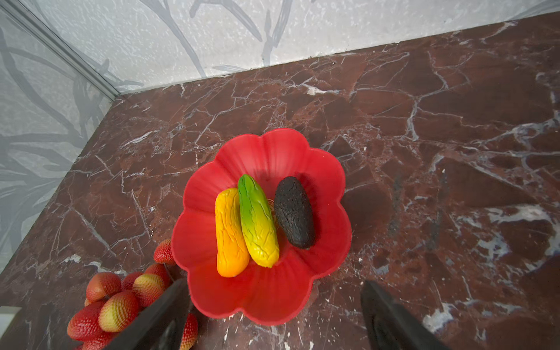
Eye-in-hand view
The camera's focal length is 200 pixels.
(1) Does dragging the marble at [434, 117] rightward take it away from the middle of the image?
Solution: Yes.
(2) Pushing the dark avocado at [292, 206] in a straight line until it touches the marble at [434, 117]: which way does the dark avocado at [292, 206] travel in the camera's view, right or left?
Solution: Right.
